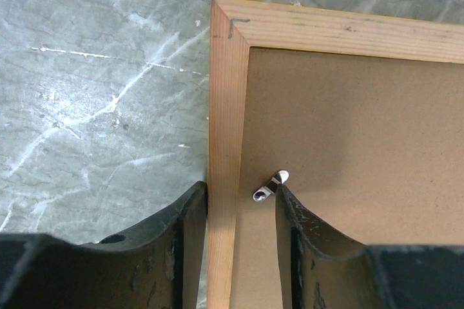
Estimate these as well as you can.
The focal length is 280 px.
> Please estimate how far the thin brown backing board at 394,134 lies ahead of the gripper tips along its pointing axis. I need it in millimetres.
The thin brown backing board at 394,134: 22 millimetres.
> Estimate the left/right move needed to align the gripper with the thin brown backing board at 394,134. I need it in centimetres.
Estimate: 8.0 centimetres to the right.
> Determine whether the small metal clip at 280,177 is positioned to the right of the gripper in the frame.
yes
